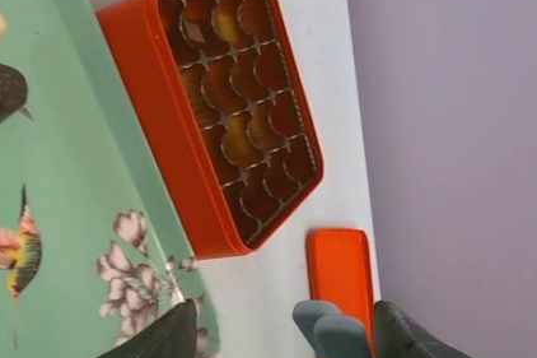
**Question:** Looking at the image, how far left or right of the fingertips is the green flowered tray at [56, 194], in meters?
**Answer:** That's 0.129 m left.

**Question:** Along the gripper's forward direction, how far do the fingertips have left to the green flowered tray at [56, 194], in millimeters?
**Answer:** 122 mm.

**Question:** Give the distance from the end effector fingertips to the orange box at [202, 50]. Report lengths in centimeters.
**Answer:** 26.5 cm.

